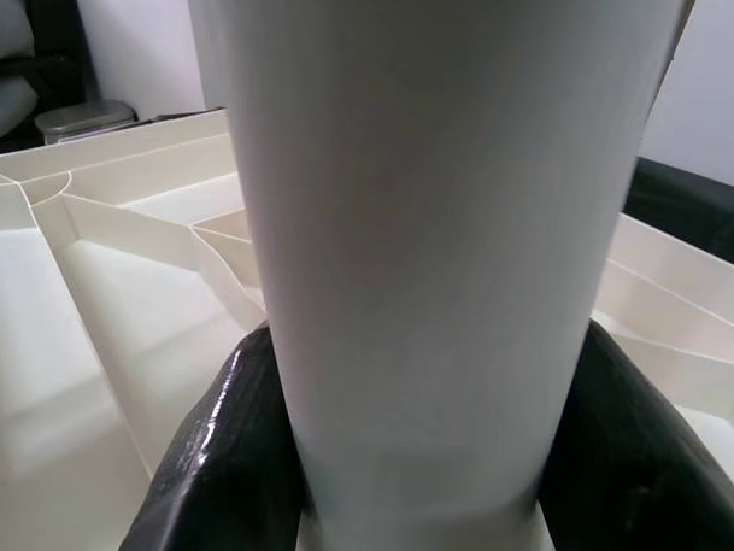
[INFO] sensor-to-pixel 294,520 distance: 0.066 meters
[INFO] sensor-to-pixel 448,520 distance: 0.062 meters
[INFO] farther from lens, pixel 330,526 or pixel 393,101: pixel 330,526
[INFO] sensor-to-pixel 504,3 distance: 0.042 meters
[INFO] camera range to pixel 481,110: 0.046 meters
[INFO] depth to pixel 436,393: 0.053 meters
